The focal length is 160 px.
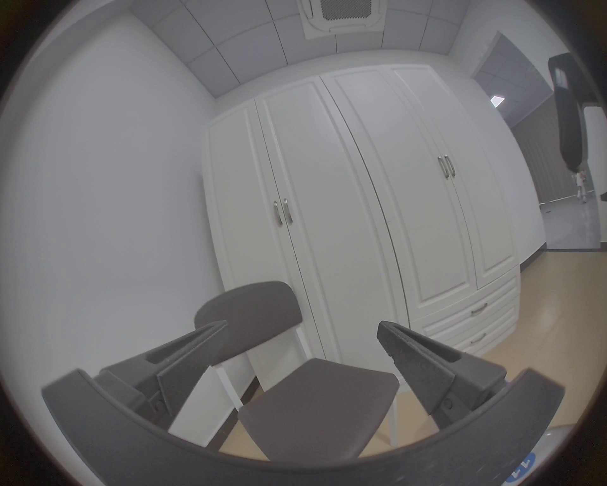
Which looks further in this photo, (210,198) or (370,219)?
(210,198)

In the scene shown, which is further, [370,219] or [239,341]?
[370,219]

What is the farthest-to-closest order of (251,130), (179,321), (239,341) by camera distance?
1. (251,130)
2. (179,321)
3. (239,341)

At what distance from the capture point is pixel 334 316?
0.65 meters

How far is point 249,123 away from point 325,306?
987mm

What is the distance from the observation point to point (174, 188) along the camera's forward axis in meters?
0.79

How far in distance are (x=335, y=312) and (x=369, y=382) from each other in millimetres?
310

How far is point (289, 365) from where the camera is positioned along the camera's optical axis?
679 mm

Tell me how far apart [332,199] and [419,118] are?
64.8 cm

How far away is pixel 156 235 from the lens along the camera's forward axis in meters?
0.63

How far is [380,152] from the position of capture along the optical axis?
2.047 ft

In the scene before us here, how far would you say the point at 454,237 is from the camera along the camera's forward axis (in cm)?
56.3

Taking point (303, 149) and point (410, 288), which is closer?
point (410, 288)

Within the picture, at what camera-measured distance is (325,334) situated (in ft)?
2.16

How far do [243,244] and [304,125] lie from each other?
0.64 meters

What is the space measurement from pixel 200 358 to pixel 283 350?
0.77 m

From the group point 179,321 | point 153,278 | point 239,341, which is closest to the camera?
point 239,341

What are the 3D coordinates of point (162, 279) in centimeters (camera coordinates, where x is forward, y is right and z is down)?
(60.5, -65.3, 16.8)

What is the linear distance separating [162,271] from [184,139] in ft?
3.18

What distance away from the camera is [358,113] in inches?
25.11

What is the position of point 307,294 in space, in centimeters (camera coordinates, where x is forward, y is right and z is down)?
(67.4, 1.8, 21.4)

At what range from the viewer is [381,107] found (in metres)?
0.62

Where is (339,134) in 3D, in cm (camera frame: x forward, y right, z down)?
(65.5, 16.7, -49.8)
